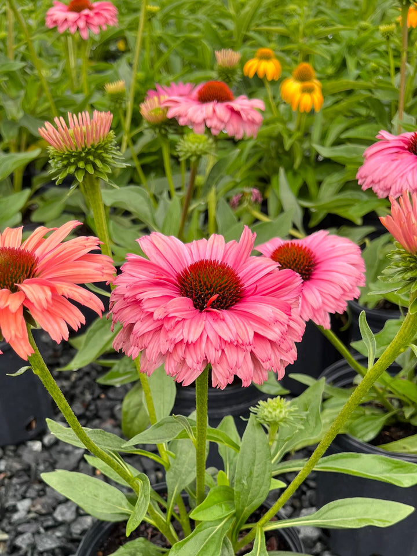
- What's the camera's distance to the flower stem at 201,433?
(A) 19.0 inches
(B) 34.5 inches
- A
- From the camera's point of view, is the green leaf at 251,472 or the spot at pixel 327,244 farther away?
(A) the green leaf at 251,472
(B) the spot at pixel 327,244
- B
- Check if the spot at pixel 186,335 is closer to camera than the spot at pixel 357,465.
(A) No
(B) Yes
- B
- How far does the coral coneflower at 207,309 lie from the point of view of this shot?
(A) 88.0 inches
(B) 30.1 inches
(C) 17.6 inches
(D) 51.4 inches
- C
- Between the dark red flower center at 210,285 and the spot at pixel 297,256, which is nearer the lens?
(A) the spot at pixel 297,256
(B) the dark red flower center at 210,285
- B
